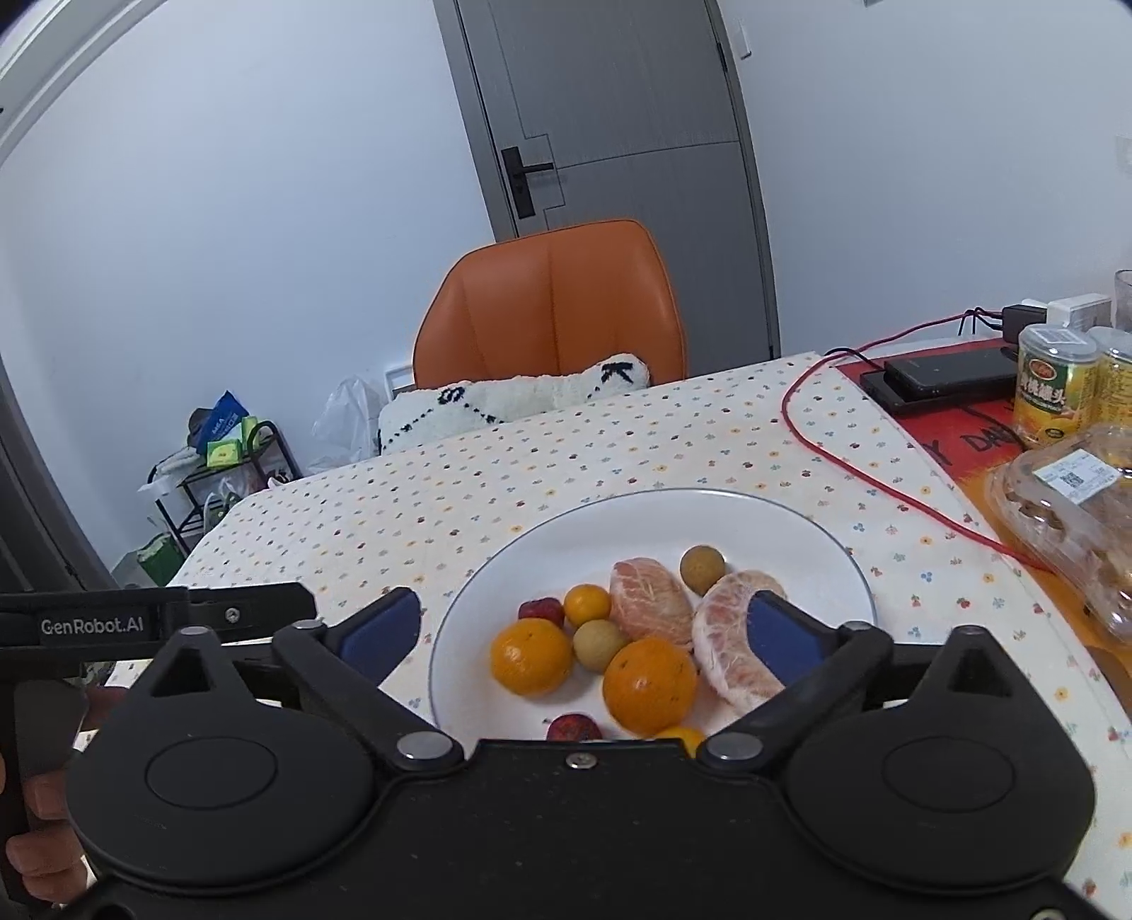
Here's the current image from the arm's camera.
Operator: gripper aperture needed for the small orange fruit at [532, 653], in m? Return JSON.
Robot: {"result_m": 0.038}
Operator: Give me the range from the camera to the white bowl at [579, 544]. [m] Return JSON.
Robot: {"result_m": 0.307}
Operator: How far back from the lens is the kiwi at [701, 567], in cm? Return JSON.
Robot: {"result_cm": 26.9}
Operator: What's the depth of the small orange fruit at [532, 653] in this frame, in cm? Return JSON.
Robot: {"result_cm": 23.1}
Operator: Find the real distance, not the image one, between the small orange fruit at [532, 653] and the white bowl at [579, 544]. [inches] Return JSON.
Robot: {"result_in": 3.5}
